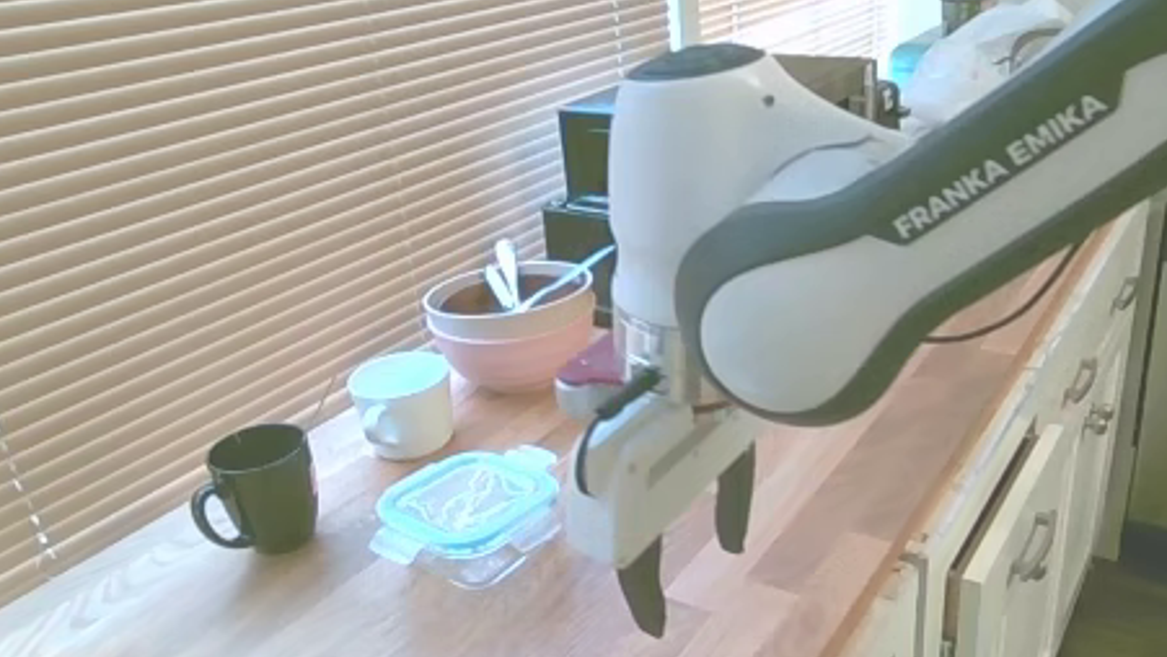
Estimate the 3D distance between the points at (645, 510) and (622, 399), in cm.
6.9
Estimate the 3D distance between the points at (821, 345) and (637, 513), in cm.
19.4
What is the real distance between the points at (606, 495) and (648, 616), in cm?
14.5
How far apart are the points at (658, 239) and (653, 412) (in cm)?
9.8
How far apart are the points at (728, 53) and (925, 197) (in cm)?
16.3
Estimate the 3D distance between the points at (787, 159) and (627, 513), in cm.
20.3
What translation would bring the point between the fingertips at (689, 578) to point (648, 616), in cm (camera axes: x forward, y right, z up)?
-3.7, -2.6, -1.7
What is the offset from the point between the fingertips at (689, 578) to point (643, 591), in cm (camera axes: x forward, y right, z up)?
-5.4, -2.9, 0.3
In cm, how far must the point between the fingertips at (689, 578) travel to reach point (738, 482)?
7.3
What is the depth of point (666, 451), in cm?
56.7
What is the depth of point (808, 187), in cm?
43.7
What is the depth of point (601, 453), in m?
0.529
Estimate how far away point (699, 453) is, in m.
0.597
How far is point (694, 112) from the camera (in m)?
0.473
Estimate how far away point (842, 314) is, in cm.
39.6
